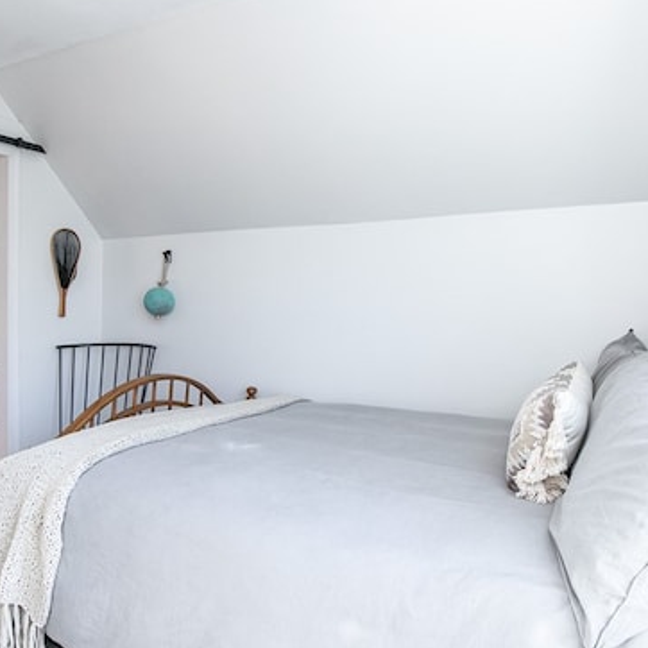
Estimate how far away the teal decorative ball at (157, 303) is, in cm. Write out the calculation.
Edges: (142, 301), (176, 301)
Real size ≈ 21.1 cm
Apparent size = 176 − 142 = 34 px
Focal length ≈ 610 px
Depth = focal length × real size ÷ apparent size = 610 × 21.1 ÷ 34 = 378.6 cm
